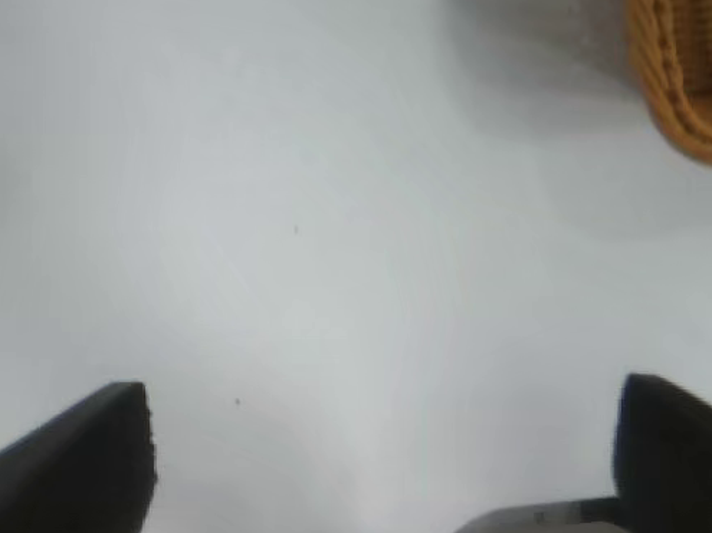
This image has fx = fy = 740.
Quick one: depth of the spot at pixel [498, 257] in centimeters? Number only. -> 38.6
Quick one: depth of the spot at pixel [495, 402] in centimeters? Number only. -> 39.4
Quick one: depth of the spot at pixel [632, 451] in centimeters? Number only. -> 11.7
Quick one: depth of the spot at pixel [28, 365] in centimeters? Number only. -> 39.0
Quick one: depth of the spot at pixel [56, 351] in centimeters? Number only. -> 38.9
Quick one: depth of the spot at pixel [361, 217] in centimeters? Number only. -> 38.3
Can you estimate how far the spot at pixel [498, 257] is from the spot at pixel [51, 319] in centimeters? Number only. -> 22.7
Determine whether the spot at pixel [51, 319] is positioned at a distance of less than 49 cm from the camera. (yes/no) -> yes
